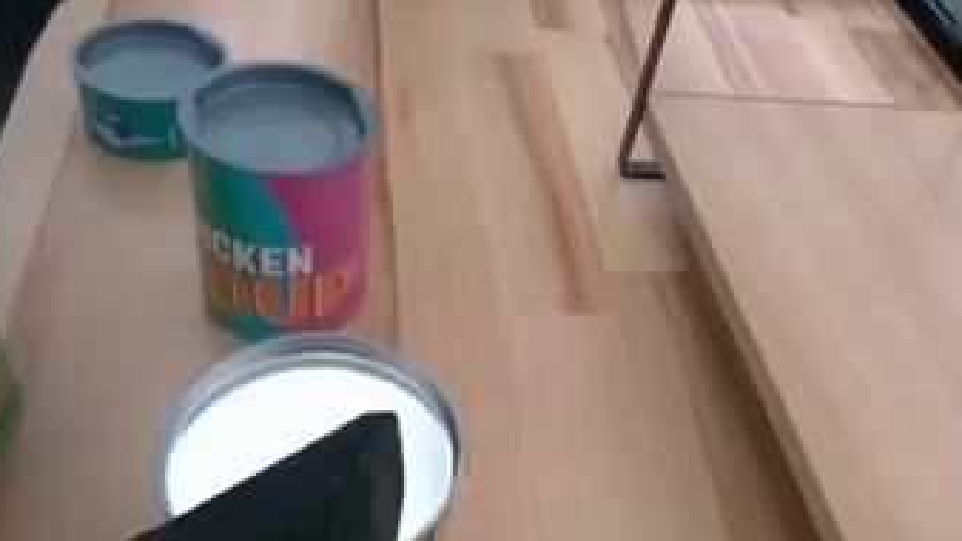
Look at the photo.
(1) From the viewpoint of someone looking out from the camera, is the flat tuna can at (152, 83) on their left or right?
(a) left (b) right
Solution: (a) left
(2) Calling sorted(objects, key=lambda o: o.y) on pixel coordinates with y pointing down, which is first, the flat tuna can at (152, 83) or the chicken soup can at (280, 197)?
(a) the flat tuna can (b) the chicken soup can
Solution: (a) the flat tuna can
